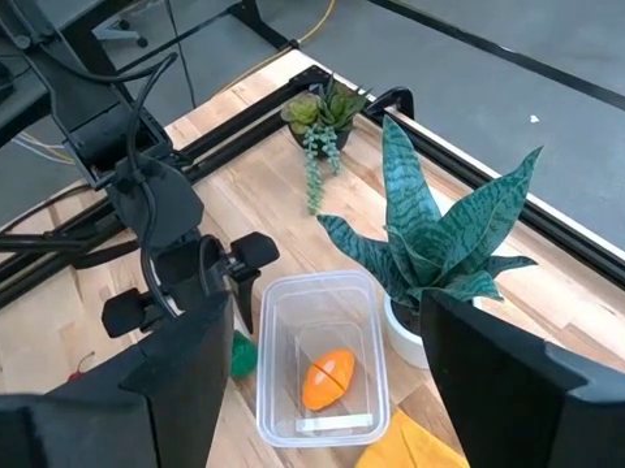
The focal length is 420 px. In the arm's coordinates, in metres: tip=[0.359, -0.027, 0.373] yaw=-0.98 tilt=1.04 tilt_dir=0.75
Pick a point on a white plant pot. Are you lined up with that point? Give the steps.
White plant pot: at (406, 343)
Going straight down, the gripper lands: below the image
Offset right in the image ≈ 0.023 m
Offset up in the image ≈ 0.123 m
Image right, in the arm's axes = (cos(yaw), sin(yaw)) = (cos(-0.98), sin(-0.98)) = (0.557, -0.830)
Image up, in the arm's axes = (-sin(yaw), cos(yaw)) = (0.830, 0.557)
Move = offset right × image right + offset up × image up = 0.023 × (0.557, -0.830) + 0.123 × (0.830, 0.557) = (0.115, 0.049) m
New position = tip + move = (0.359, -0.027) + (0.115, 0.049) = (0.474, 0.022) m
Length of the move = √(0.115² + 0.049²) = 0.125 m
Lined up (within 0.02 m)? 0.125 ≥ 0.02, so no
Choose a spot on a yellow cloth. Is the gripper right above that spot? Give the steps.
Yellow cloth: at (406, 449)
Going straight down, the gripper lands: below the image
Offset right in the image ≈ 0.008 m
Offset up in the image ≈ 0.035 m
Image right, in the arm's axes = (cos(yaw), sin(yaw)) = (cos(-0.98), sin(-0.98)) = (0.557, -0.830)
Image up, in the arm's axes = (-sin(yaw), cos(yaw)) = (0.830, 0.557)
Move = offset right × image right + offset up × image up = 0.008 × (0.557, -0.830) + 0.035 × (0.830, 0.557) = (0.034, 0.013) m
New position = tip + move = (0.359, -0.027) + (0.034, 0.013) = (0.393, -0.014) m
Length of the move = √(0.034² + 0.013²) = 0.036 m
Lined up (within 0.02 m)? 0.036 ≥ 0.02, so no
